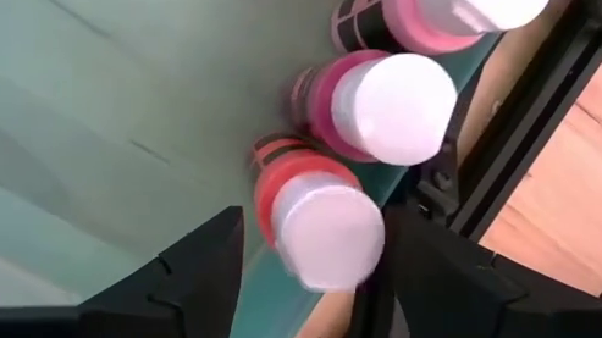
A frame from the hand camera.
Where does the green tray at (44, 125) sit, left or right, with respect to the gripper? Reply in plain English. Relative to the gripper, the green tray at (44, 125) is on the left.
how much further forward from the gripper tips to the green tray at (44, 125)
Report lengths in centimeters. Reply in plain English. The green tray at (44, 125) lies ahead of the gripper tips, along the gripper axis, by 7.4 centimeters.
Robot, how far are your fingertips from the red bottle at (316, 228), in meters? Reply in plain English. The distance from the fingertips to the red bottle at (316, 228) is 0.017 meters.
